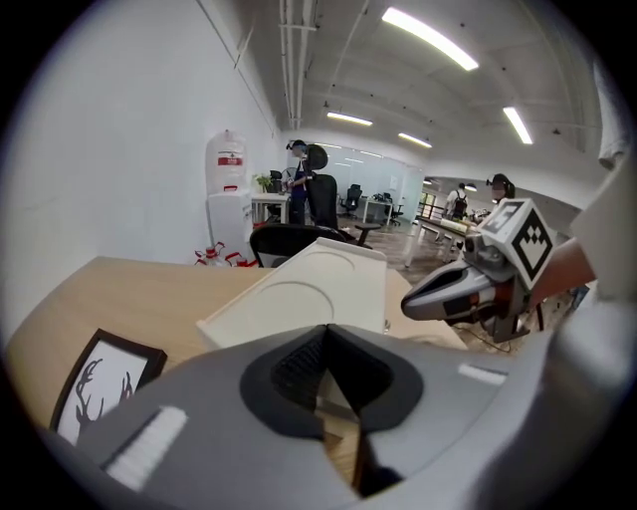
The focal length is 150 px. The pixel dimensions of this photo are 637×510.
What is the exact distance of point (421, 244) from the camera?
3.196 metres

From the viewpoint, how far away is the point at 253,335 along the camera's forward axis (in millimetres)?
101

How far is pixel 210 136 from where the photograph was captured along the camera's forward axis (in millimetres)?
819

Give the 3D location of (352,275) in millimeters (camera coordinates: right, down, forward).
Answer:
(44, 30, 203)

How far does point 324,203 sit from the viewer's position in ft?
3.387

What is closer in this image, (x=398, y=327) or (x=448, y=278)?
(x=448, y=278)

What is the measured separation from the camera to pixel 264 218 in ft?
9.964

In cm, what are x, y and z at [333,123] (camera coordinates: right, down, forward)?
(38.4, -390.4, 362.5)

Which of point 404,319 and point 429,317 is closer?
point 429,317

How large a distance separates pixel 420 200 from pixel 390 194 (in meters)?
1.272

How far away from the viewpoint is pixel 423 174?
15.107 feet

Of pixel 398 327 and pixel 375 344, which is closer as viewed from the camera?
pixel 375 344

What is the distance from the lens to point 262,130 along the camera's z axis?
2.054 metres

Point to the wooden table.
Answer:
(130,283)

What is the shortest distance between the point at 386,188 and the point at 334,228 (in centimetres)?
469.9

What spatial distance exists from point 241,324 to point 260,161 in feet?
9.491

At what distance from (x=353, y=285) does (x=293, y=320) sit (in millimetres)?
91

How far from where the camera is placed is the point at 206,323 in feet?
0.312
